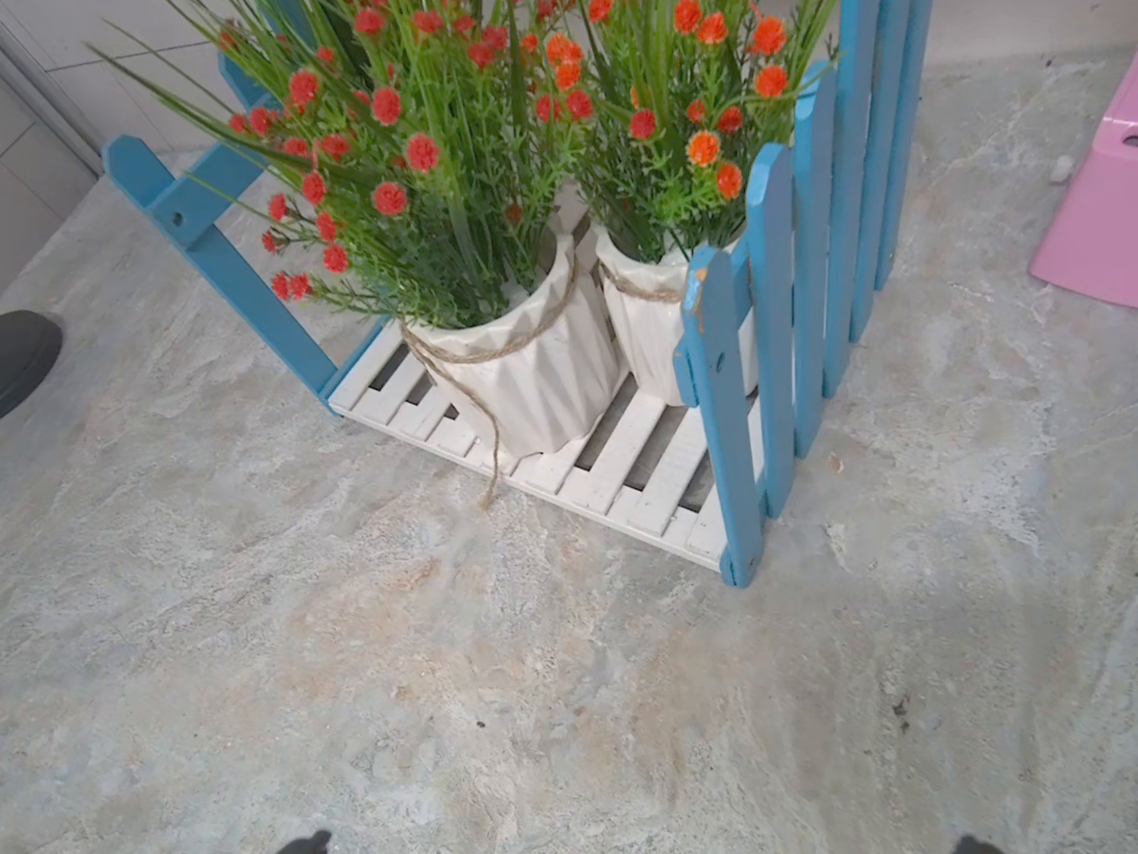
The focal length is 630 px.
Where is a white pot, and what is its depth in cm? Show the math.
Location: (547, 388)
Opposite edges: (456, 406), (600, 307)
Apparent span = sqrt((600 - 456)^2 + (406 - 307)^2) = 175 px
Physical span ≈ 8.3 cm
Depth = focal length * physical span / apparent span = 630 * 8.3 / 175 = 29.9 cm
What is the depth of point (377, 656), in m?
0.33
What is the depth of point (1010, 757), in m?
0.24
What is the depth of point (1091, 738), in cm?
24.2
